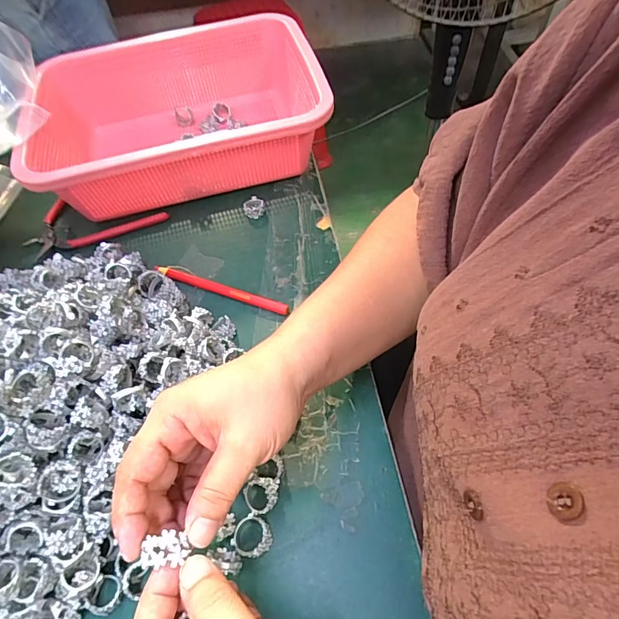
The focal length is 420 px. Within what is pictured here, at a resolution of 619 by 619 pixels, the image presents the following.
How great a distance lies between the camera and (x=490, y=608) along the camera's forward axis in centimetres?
17.0

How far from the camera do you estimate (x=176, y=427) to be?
0.694 feet

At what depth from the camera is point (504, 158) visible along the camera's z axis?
0.218m

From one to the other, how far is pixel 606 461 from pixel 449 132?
0.709 ft

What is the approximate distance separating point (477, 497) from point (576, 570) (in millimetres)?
41

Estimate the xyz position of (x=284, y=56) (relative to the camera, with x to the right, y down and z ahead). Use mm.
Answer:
(-28, -288, 489)

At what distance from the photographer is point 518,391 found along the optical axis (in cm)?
17.7

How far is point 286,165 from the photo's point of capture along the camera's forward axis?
17.37 inches

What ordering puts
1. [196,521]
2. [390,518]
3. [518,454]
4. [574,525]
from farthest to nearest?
[390,518] > [196,521] > [518,454] > [574,525]

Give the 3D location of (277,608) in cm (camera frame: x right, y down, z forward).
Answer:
(-2.0, 18.7, 25.8)

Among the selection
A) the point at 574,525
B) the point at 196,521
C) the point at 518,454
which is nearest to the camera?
the point at 574,525

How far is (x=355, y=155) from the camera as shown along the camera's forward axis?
5.130ft

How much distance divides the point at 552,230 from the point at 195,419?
0.188m

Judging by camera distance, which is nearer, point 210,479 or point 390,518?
point 210,479

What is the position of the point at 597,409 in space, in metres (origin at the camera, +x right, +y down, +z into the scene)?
(0.106, 0.037, 0.156)

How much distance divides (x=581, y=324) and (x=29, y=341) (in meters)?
0.335

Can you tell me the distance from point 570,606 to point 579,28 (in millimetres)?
222

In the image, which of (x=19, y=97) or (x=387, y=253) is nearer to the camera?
(x=387, y=253)

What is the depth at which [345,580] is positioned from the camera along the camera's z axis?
261 millimetres

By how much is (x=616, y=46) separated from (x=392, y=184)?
62.10 inches

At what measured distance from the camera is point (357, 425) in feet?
1.032

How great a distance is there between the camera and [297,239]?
16.64 inches

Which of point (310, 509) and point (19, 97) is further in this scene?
point (19, 97)
